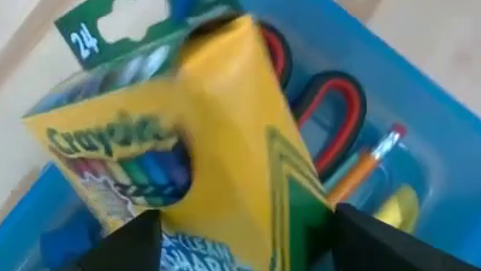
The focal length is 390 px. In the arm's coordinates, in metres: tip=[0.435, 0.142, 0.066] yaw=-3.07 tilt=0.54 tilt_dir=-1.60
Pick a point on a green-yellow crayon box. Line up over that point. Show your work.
Green-yellow crayon box: pixel (178, 181)
Spot straight below the gripper: (243, 227)
Gap right in the image ≈ -0.018 m
Gap up in the image ≈ 0.010 m
Image right, in the arm's axes = (cos(yaw), sin(yaw)) = (cos(-3.07), sin(-3.07)) = (-0.997, -0.072)
Image up, in the arm's axes = (-sin(yaw), cos(yaw)) = (0.072, -0.997)
Move = gap right * image right + gap up * image up = -0.018 * (-0.997, -0.072) + 0.010 * (0.072, -0.997) = (0.019, -0.009) m
New position = tip + move = (0.435, 0.142) + (0.019, -0.009) = (0.454, 0.133) m
Distance to move = sqrt(0.019^2 + (-0.009)^2) = 0.021 m
Already lined up (within 0.02 m)? 0.021 >= 0.02, so no
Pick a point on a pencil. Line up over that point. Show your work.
Pencil: pixel (374, 155)
Spot straight below the gripper: (243, 227)
Gap right in the image ≈ 0.067 m
Gap up in the image ≈ 0.031 m
Image right, in the arm's axes = (cos(yaw), sin(yaw)) = (cos(-3.07), sin(-3.07)) = (-0.997, -0.072)
Image up, in the arm's axes = (-sin(yaw), cos(yaw)) = (0.072, -0.997)
Move = gap right * image right + gap up * image up = 0.067 * (-0.997, -0.072) + 0.031 * (0.072, -0.997) = (-0.065, -0.036) m
New position = tip + move = (0.435, 0.142) + (-0.065, -0.036) = (0.370, 0.106) m
Distance to move = sqrt((-0.065)^2 + (-0.036)^2) = 0.074 m
Already lined up (within 0.02 m)? 0.074 >= 0.02, so no
